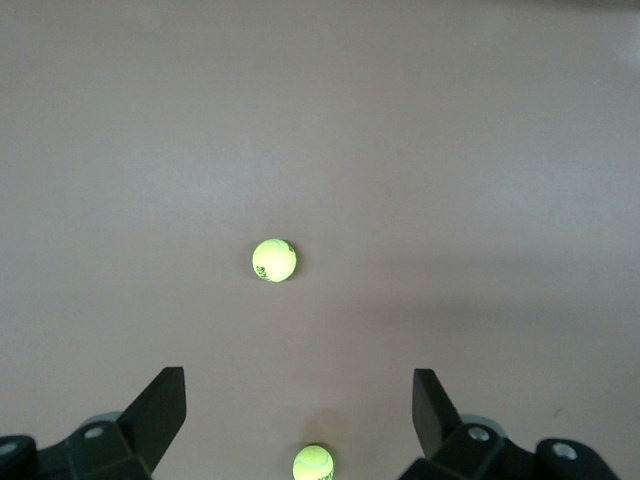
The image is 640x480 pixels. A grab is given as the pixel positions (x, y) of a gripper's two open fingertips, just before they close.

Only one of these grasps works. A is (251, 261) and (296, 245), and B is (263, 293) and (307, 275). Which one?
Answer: A

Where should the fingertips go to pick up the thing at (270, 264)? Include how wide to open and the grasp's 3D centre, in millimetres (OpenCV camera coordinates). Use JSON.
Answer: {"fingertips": [[259, 238], [293, 280]], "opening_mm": 87, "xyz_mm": [-75, 24, 625]}

